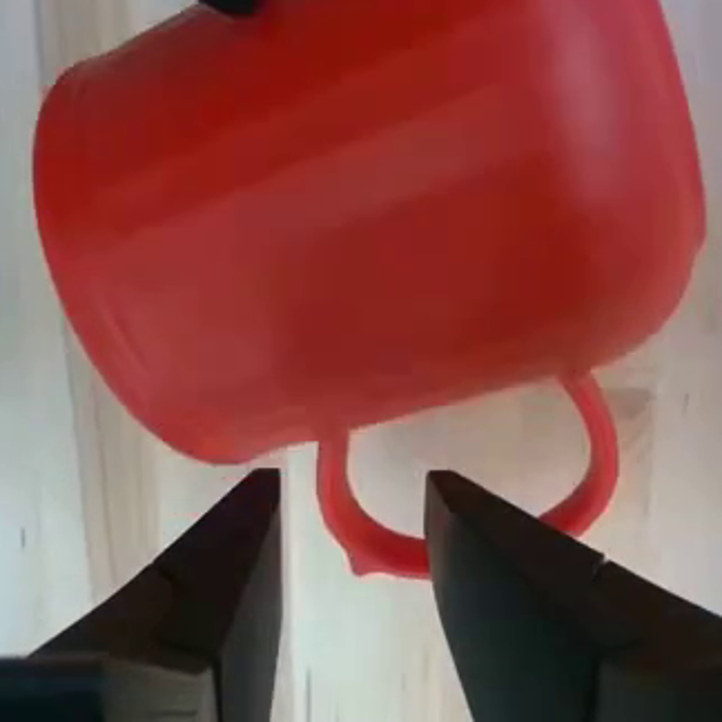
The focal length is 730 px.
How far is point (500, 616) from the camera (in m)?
0.080
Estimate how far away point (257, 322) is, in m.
0.107
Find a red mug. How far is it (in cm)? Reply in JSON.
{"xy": [366, 177], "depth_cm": 9.5}
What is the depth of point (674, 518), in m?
0.160
